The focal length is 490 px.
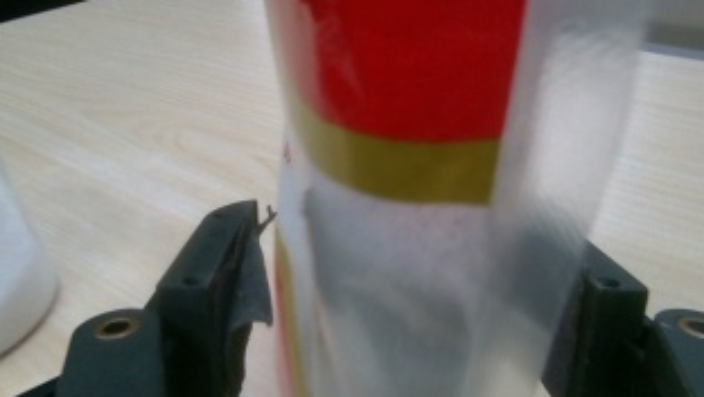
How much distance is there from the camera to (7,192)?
0.179 metres

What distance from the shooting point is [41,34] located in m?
0.494

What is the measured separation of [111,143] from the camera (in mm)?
321

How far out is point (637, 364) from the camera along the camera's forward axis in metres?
0.071

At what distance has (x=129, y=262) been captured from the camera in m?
0.228

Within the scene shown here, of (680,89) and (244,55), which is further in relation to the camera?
(244,55)

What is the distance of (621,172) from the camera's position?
279 millimetres

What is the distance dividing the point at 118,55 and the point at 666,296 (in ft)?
1.506

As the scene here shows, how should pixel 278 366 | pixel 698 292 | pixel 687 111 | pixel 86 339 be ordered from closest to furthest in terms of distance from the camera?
pixel 86 339
pixel 278 366
pixel 698 292
pixel 687 111

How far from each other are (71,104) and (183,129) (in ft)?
0.363

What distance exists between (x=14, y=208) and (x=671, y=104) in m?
0.391

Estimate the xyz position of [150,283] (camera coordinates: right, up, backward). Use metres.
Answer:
(-0.092, -0.038, -0.217)

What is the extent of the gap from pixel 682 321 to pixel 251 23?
0.509 m

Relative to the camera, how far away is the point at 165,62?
434 mm

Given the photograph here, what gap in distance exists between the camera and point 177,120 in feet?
1.128

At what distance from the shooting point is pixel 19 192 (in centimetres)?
27.7

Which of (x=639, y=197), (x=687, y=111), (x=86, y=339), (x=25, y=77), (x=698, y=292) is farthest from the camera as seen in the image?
(x=25, y=77)

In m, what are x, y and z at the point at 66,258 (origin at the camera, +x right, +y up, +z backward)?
(-0.139, -0.029, -0.231)

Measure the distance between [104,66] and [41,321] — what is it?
0.298m

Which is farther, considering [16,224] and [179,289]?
[16,224]

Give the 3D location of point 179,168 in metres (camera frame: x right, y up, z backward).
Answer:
(-0.106, 0.019, -0.295)

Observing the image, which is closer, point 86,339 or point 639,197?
point 86,339

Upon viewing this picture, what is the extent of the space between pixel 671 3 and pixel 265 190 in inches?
50.86
